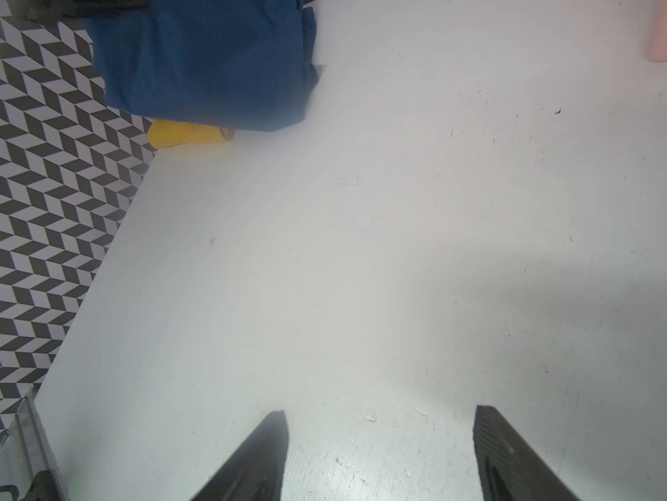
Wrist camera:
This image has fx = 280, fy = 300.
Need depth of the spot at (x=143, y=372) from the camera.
approx. 33.3 centimeters
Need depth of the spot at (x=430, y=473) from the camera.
approx. 15.2 centimeters
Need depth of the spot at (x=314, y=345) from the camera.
approx. 22.3 centimeters
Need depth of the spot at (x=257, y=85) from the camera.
approx. 31.6 centimeters
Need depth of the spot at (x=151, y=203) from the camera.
approx. 48.0 centimeters
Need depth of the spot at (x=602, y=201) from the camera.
approx. 15.3 centimeters
